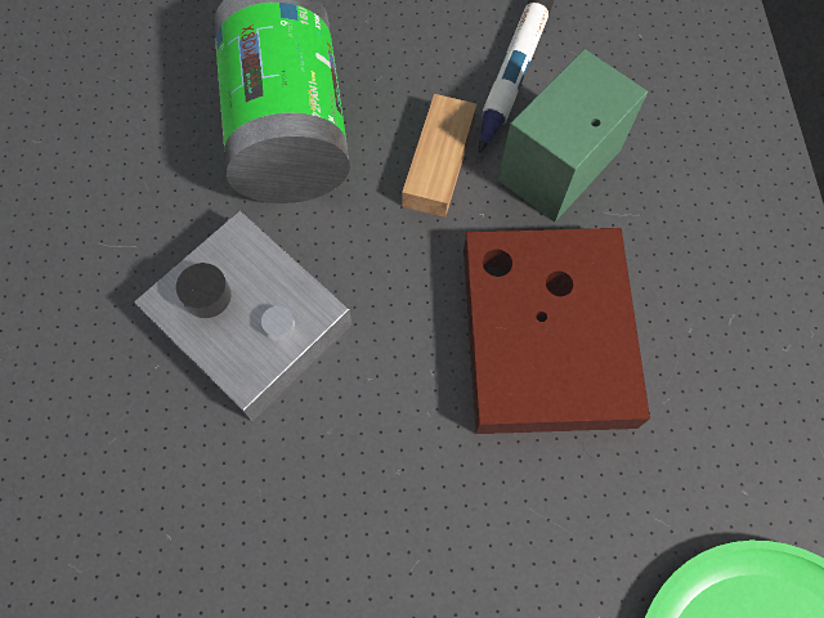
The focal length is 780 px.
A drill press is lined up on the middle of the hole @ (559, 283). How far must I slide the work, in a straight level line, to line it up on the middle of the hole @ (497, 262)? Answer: 3.6 cm
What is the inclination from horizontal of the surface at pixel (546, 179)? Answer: 90 degrees
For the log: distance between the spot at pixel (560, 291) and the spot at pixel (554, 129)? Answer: 9.1 cm
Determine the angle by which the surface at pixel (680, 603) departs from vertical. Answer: 70 degrees
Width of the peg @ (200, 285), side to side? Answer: 2.6 cm
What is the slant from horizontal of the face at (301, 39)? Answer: 31 degrees
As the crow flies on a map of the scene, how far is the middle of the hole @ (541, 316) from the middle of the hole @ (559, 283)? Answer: 2.2 cm
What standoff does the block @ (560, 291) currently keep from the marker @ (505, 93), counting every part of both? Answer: 6.1 cm
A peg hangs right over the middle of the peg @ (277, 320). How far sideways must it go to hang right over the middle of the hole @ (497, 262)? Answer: 12.5 cm
